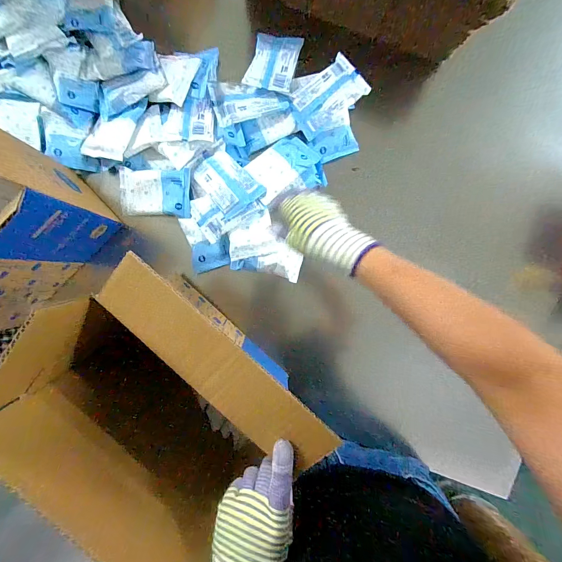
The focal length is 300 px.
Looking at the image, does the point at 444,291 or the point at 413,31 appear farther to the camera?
the point at 413,31

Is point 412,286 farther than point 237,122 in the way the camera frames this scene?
No

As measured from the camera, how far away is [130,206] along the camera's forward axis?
0.526 meters

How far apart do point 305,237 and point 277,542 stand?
0.315 m

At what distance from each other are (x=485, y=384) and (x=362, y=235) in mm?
190

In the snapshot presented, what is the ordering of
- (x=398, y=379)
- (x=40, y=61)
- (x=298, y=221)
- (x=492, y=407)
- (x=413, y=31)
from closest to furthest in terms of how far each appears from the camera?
(x=492, y=407) < (x=298, y=221) < (x=40, y=61) < (x=413, y=31) < (x=398, y=379)

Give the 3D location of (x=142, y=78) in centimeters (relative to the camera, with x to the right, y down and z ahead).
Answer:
(-24.4, -35.6, 50.3)

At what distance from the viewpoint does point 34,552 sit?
86.3 centimetres

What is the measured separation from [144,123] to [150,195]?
130 millimetres

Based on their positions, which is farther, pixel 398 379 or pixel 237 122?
pixel 398 379

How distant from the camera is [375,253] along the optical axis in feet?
1.156

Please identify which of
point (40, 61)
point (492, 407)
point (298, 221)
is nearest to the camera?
point (492, 407)

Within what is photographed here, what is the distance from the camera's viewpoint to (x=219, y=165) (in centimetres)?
51.2

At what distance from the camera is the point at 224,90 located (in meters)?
0.544

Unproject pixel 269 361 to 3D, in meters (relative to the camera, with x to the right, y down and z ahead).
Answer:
(-0.023, 0.140, 0.533)

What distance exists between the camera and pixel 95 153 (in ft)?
1.657

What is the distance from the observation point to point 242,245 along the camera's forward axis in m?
0.533

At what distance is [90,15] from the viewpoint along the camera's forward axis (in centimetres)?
51.6

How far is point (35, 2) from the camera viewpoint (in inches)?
18.18

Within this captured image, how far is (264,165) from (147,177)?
0.212m

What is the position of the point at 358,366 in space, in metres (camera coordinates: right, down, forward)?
(0.208, 0.230, 0.849)

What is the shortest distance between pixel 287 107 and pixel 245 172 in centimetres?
14.9

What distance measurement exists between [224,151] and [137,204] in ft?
0.607
